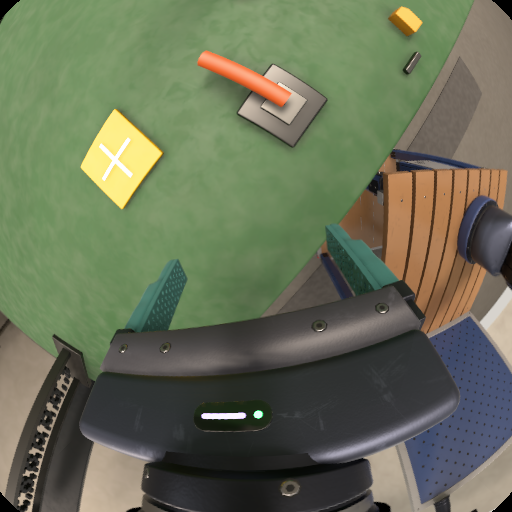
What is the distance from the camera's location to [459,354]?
0.438 meters

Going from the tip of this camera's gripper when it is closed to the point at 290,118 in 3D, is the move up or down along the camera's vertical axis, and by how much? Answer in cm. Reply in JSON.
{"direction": "up", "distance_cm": 19.1}

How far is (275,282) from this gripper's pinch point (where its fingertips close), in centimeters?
27.1

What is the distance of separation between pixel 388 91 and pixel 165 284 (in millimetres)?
425

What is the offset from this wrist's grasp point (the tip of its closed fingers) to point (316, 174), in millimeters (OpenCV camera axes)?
(100, -129, 158)

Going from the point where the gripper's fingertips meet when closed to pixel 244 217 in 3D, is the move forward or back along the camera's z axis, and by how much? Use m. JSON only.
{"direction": "forward", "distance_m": 0.193}

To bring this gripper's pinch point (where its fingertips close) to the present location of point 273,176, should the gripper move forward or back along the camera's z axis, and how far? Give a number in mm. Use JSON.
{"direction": "forward", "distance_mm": 159}

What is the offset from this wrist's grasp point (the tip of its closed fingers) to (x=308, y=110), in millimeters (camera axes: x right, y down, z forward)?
(79, -209, 94)

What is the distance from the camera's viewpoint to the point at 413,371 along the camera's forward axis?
0.034 meters

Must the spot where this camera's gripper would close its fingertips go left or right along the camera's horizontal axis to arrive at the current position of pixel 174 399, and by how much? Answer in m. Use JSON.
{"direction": "left", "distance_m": 0.019}

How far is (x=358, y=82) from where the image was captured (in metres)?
0.227

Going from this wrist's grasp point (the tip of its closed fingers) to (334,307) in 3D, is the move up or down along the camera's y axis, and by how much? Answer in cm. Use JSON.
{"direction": "down", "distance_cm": 1.8}

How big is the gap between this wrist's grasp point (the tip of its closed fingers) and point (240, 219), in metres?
0.205

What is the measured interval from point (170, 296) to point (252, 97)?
277mm

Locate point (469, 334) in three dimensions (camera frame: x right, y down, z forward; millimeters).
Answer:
(836, 307, 472)

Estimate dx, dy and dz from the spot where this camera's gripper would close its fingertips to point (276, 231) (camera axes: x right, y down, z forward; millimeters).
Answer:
(38, -41, 207)

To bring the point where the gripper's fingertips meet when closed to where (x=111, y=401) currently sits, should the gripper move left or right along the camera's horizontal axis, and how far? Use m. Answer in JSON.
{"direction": "left", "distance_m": 0.042}

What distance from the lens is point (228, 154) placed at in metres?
0.293

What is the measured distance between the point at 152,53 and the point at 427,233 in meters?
0.653

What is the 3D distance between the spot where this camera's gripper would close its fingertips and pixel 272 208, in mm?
203
